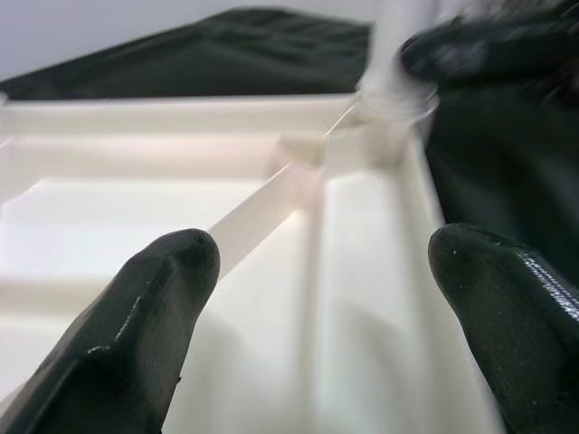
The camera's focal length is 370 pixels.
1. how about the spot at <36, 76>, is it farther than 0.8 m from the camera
No
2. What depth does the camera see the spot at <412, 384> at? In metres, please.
Around 0.12 m
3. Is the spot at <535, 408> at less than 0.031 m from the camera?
No
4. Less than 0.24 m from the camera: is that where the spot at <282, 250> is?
Yes
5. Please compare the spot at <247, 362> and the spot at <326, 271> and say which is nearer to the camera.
The spot at <247, 362>
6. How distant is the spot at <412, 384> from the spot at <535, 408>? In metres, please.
Around 0.06 m
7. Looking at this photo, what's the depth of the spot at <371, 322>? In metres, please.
Around 0.14 m
